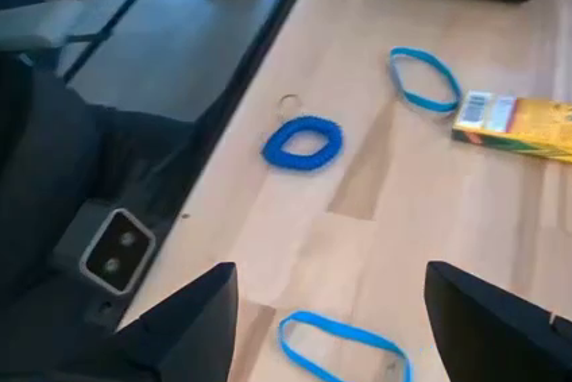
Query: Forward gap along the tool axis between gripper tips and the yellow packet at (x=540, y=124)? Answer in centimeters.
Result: 17.6 centimeters
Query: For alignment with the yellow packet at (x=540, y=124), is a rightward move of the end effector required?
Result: yes
